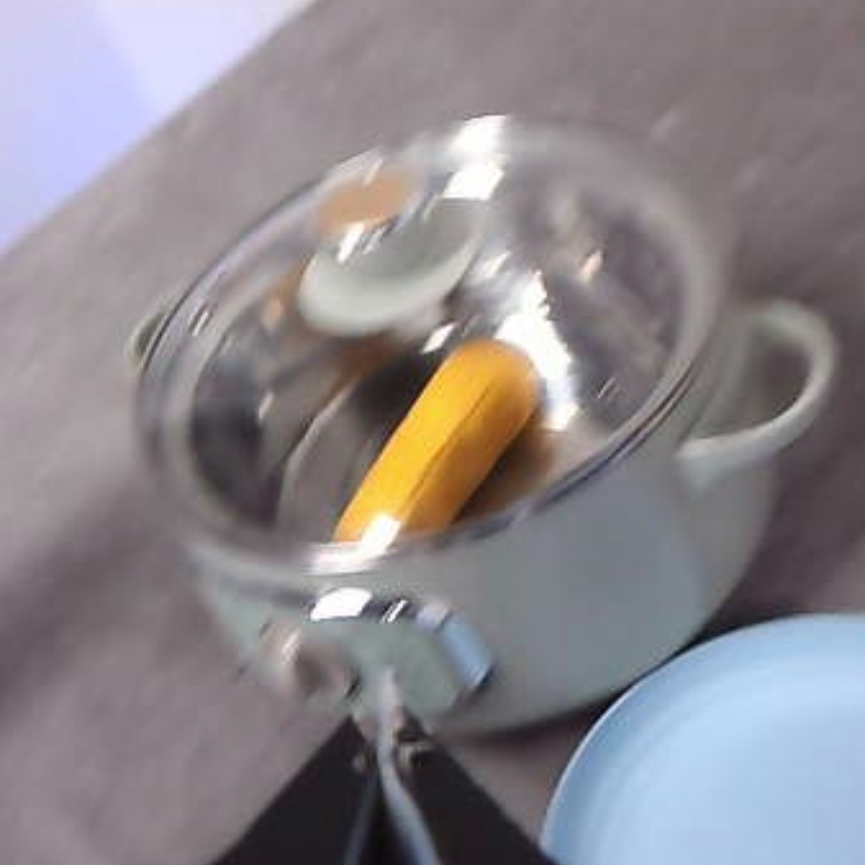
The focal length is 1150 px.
left or right to line up w/ the steamer at pixel column 491, row 458?
=> Right
Still short of the steamer at pixel column 491, row 458 after the jaws advance 0.2 meters straight ahead? (yes/no)
=> Yes
